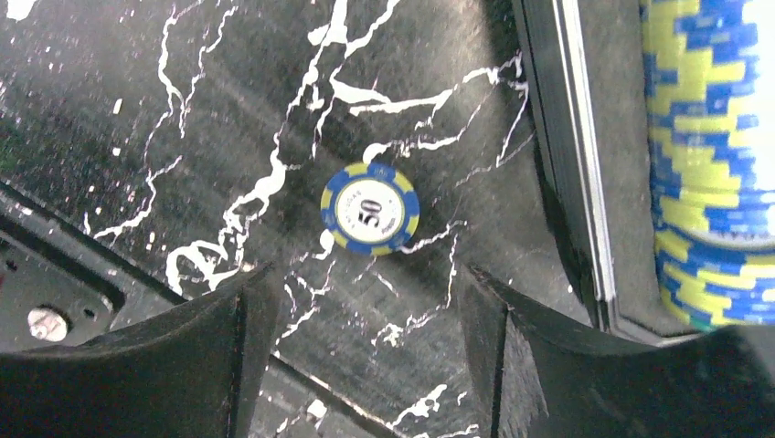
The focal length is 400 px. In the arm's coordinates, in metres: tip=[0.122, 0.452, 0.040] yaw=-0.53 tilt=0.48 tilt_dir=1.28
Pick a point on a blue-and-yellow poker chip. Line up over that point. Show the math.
Blue-and-yellow poker chip: pixel (369, 204)
Going straight down, the gripper lands at: (374, 247)
Gap right in the image: about -0.002 m
Gap up in the image: about 0.019 m
Image right, in the arm's axes = (cos(yaw), sin(yaw)) = (cos(-0.53), sin(-0.53)) = (0.863, -0.506)
Image up, in the arm's axes = (-sin(yaw), cos(yaw)) = (0.506, 0.863)
Move = gap right * image right + gap up * image up = -0.002 * (0.863, -0.506) + 0.019 * (0.506, 0.863) = (0.008, 0.017) m
Target = tip + move = (0.122, 0.452) + (0.008, 0.017) = (0.130, 0.469) m
Distance to move = sqrt(0.008^2 + 0.017^2) = 0.019 m
Already lined up (within 0.02 m)? 0.019 < 0.02, so yes
